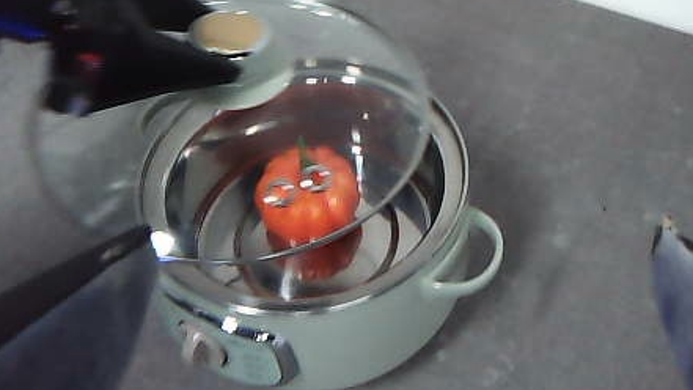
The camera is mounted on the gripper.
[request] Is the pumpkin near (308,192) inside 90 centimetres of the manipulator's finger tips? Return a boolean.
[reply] true
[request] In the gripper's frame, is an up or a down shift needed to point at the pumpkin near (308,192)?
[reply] down
